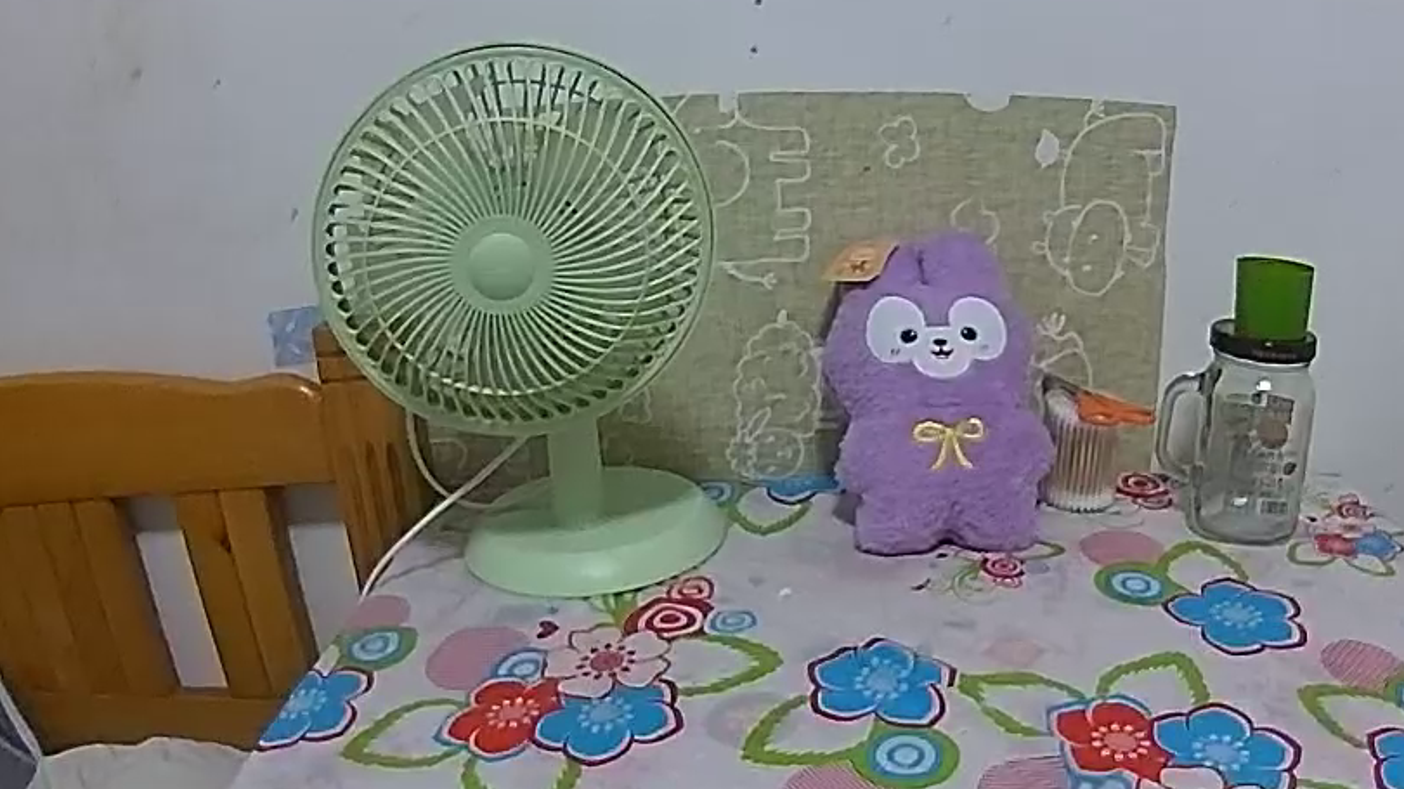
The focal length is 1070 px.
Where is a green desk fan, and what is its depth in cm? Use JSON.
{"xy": [541, 309], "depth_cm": 52.1}
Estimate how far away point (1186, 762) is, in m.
0.474
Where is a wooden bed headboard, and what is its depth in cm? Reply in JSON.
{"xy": [30, 517], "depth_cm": 73.8}
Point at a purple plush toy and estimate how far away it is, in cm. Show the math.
Pixel: (935, 396)
Edge pixels: (841, 411), (1037, 384)
Apparent span = √((1037 - 841)² + (411 - 384)²) = 198 px
True span ≈ 13.0 cm
Depth = focal length × true span / apparent span = 1070 × 13.0 / 198 = 70.3 cm
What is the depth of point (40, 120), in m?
0.637
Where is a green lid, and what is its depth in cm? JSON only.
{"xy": [1274, 299], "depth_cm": 63.1}
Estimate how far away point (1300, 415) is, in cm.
65.2
